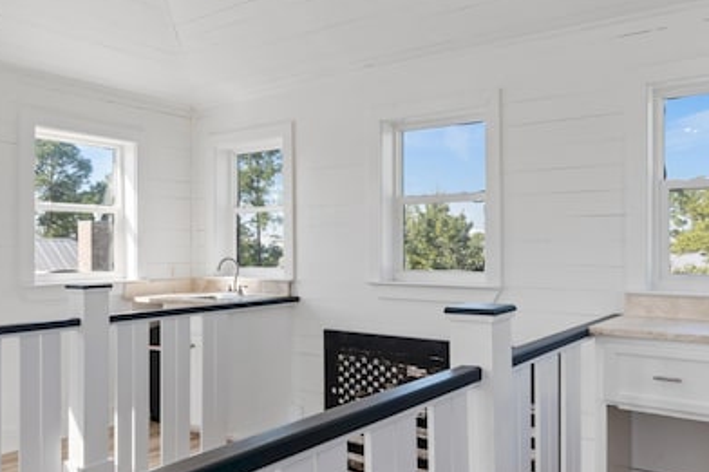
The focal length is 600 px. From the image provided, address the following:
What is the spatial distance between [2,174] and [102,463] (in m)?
2.02

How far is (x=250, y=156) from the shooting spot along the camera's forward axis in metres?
4.84

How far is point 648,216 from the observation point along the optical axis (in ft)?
9.52

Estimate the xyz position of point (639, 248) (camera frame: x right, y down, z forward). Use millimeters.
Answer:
(1396, 63, 2907)

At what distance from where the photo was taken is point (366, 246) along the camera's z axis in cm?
393

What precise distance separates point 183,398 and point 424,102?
219cm

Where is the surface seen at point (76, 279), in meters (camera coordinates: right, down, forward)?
(-1.94, 0.31, 4.30)

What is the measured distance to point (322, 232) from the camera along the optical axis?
164 inches

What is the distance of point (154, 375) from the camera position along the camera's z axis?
14.7 feet

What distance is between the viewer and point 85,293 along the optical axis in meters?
2.84

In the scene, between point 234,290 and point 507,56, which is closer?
point 507,56

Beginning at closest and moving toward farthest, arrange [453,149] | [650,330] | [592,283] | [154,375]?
[650,330] → [592,283] → [453,149] → [154,375]

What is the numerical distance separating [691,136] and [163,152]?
3679 mm

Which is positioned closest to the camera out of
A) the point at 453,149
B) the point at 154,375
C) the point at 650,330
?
the point at 650,330

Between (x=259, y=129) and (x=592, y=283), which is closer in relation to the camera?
(x=592, y=283)

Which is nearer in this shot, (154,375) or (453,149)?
(453,149)

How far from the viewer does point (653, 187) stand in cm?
295

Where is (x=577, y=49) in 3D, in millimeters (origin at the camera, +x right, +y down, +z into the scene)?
(1172, -975, 3135)

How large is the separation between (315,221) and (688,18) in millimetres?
2488

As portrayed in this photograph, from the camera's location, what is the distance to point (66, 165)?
4.34 meters

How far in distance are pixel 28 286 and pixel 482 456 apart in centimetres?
333

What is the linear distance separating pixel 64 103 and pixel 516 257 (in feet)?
10.4

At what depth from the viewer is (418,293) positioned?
370cm
